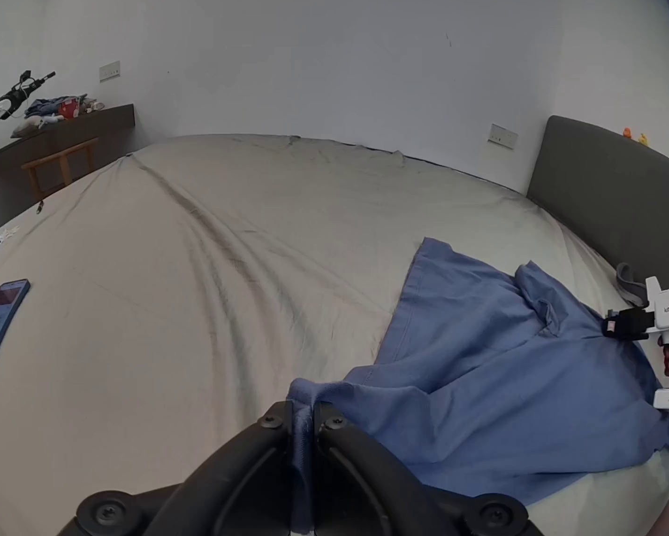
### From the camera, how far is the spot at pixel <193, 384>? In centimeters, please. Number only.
18.8

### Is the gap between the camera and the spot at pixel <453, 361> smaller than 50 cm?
yes

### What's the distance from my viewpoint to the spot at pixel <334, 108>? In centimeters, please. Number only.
114.2

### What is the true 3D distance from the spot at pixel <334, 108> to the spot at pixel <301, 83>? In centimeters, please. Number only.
20.1

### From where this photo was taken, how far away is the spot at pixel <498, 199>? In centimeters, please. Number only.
92.0

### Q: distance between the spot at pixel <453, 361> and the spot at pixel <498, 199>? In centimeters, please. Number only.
94.3

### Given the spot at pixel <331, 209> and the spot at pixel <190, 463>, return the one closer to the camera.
spot at pixel <190, 463>

